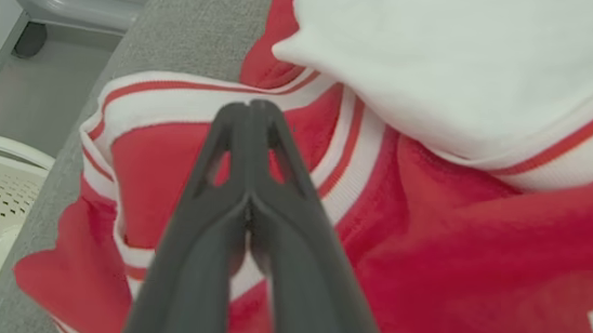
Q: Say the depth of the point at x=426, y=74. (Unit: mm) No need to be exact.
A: about 157 mm
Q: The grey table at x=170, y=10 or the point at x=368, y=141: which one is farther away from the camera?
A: the grey table at x=170, y=10
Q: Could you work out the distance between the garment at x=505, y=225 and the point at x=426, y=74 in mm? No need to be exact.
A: about 48 mm
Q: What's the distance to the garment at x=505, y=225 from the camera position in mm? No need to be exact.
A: about 132 mm
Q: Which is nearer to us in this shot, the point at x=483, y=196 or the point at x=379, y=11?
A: the point at x=483, y=196
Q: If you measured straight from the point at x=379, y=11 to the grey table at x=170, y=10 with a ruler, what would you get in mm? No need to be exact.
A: about 117 mm
